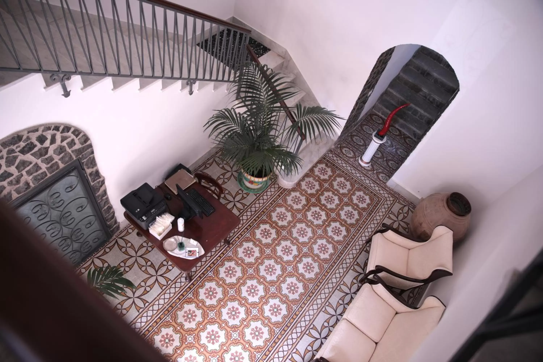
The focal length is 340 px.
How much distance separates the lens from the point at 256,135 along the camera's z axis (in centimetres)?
384

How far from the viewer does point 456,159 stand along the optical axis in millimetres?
4160

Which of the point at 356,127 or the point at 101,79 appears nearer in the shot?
the point at 101,79

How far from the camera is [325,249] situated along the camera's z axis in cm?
432

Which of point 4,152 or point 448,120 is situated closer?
point 4,152

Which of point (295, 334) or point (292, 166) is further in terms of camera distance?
point (292, 166)

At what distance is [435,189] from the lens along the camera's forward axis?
15.1 feet

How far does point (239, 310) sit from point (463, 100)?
3.35 m

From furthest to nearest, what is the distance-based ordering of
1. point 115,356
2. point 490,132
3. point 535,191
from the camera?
point 490,132 > point 535,191 > point 115,356

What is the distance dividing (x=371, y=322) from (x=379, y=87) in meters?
3.65

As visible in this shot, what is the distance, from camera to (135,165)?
351 centimetres

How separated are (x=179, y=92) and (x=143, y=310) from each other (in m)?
2.27

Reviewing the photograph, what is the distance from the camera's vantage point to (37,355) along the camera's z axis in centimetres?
23

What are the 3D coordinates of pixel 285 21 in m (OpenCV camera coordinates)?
(0.19, -2.20, 4.66)

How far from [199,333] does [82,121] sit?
7.68 feet

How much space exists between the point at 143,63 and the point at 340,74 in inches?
105

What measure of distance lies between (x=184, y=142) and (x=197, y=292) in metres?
1.73

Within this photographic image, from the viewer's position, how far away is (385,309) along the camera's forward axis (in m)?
3.44

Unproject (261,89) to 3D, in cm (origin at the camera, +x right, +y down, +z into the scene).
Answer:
(-11, -100, 370)

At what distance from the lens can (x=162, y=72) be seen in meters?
2.85

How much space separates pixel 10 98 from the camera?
2012 millimetres

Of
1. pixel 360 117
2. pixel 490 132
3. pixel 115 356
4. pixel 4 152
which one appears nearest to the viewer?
pixel 115 356

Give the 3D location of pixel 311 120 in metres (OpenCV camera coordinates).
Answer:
(0.44, -0.68, 3.77)
